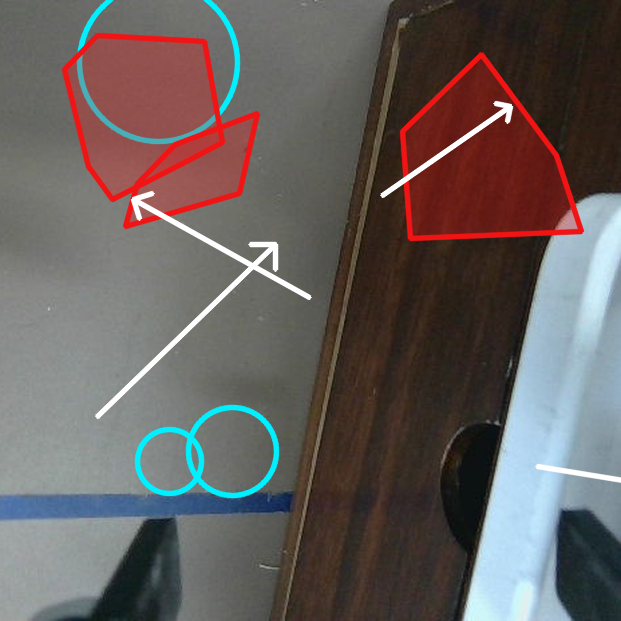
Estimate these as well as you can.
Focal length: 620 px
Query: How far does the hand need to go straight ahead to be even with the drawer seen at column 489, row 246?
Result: 0.044 m
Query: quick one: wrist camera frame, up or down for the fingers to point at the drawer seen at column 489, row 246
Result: up
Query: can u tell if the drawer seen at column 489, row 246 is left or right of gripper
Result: right
